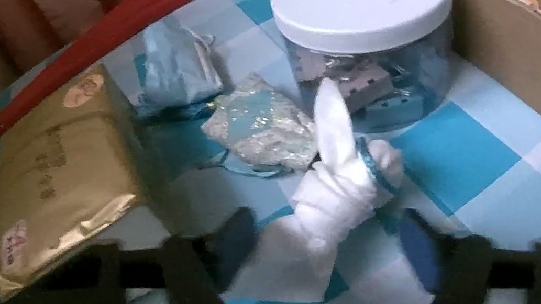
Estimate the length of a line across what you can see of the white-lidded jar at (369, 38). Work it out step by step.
True span ≈ 8.6 cm
Edges: (285, 41), (451, 37)
Span in the image = √((451 − 285)² + (41 − 37)²) = 166 px
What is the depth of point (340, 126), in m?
0.175
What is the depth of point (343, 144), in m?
0.169
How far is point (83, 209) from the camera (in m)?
0.137
